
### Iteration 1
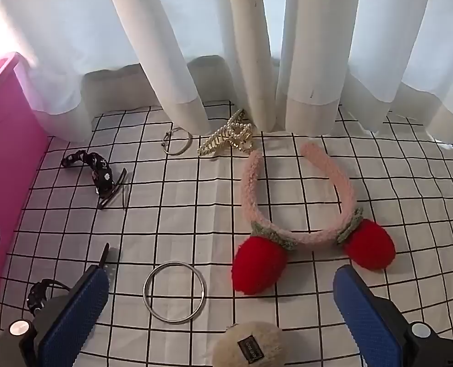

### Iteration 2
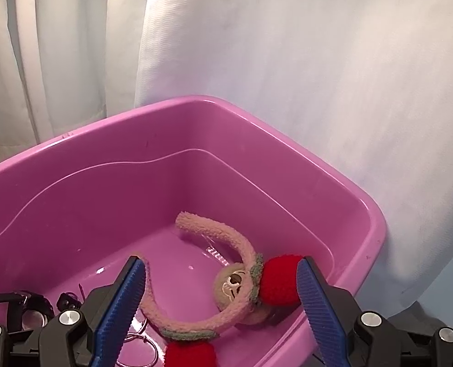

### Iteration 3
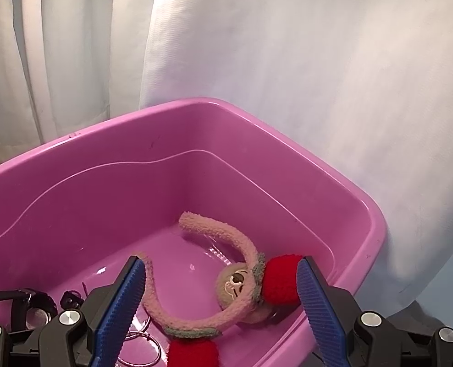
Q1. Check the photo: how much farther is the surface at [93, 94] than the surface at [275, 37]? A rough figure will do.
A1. about 19 cm

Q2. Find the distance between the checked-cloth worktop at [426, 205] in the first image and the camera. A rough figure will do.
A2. about 34 cm

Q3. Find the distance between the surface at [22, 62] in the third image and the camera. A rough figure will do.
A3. about 32 cm

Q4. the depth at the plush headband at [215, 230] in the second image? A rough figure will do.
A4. about 34 cm

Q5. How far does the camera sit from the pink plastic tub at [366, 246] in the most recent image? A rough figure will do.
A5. about 19 cm

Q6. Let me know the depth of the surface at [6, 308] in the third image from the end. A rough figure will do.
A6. about 28 cm

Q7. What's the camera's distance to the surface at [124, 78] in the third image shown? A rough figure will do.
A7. about 40 cm

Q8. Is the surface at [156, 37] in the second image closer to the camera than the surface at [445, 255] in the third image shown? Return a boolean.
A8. false

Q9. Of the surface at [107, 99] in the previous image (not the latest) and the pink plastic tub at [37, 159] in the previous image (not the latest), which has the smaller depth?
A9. the pink plastic tub at [37, 159] in the previous image (not the latest)

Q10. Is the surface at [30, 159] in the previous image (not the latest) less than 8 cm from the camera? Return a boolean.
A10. false

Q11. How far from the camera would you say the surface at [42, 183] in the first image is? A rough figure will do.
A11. about 39 cm

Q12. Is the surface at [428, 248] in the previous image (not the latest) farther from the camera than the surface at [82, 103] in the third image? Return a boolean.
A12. false

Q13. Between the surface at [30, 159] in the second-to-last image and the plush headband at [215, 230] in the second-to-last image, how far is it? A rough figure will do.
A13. about 22 cm

